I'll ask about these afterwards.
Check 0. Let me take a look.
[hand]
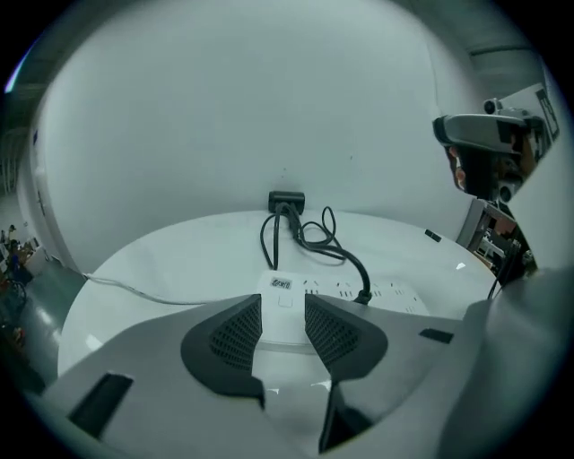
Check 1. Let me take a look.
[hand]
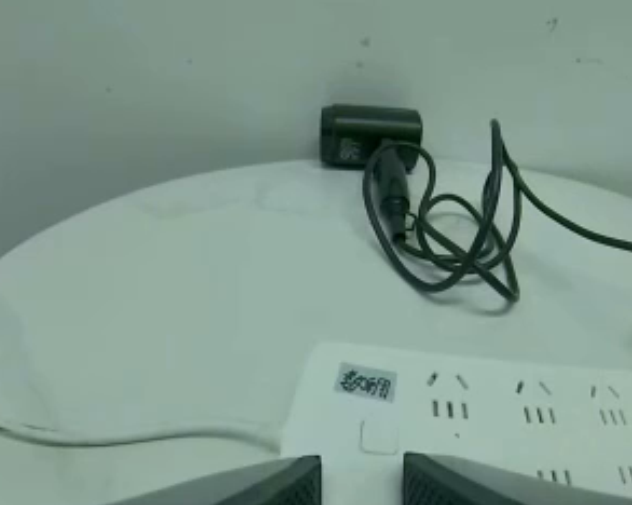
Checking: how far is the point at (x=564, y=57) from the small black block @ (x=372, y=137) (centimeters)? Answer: Approx. 29.9 cm.
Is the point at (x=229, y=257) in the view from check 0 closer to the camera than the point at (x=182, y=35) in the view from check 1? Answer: Yes.
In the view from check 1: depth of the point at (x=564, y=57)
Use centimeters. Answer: Approx. 33.8 cm.
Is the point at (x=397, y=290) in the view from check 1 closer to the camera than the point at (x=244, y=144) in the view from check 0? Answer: Yes.
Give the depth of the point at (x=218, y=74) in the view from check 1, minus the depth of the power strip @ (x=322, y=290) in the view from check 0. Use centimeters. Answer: 23.2 cm.
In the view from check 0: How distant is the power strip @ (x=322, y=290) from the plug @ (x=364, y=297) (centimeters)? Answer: Approx. 5.3 cm.
